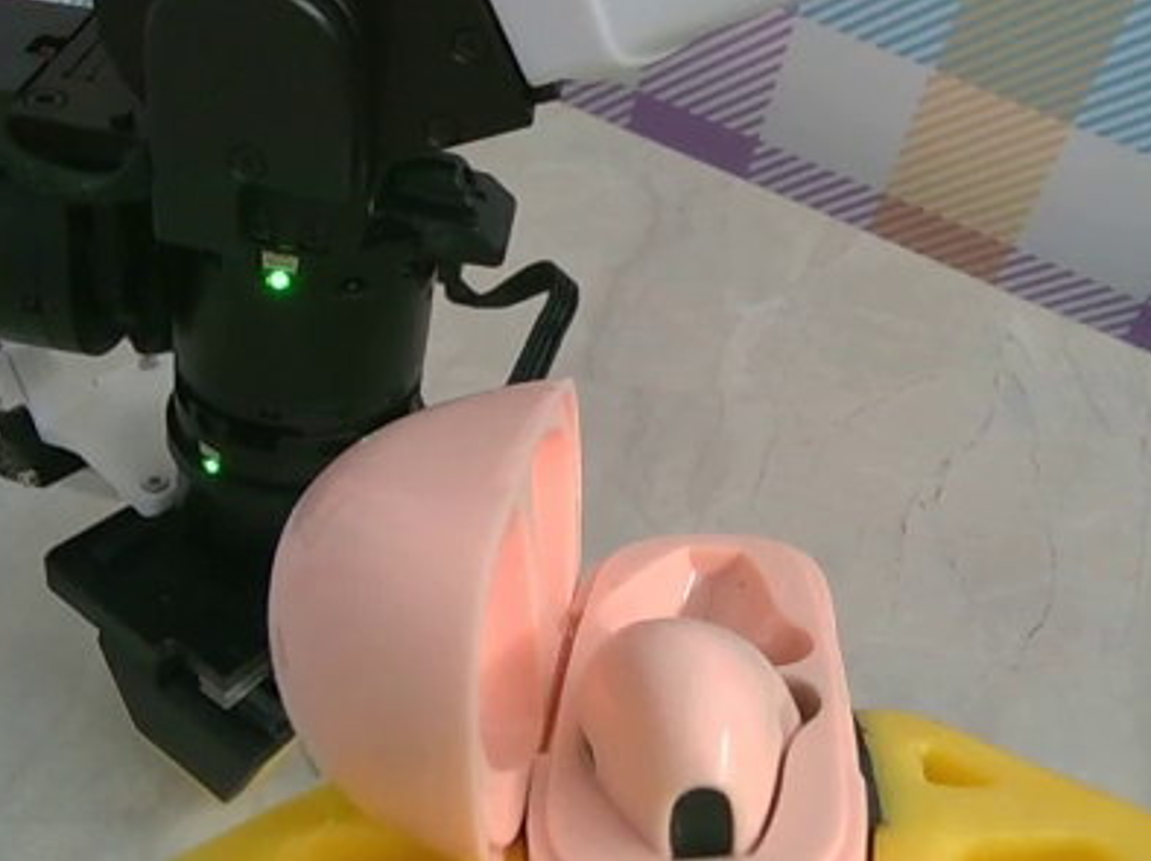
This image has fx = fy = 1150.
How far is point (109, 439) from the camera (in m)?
0.30
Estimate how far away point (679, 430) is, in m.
0.51
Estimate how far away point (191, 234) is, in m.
0.21
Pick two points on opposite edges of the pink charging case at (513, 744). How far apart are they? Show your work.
Real size ≈ 3.3 cm
Edge pixels: (332, 776), (844, 688)
Size in the image = sqrt((844 - 332)^2 + (776 - 688)^2) = 520 px
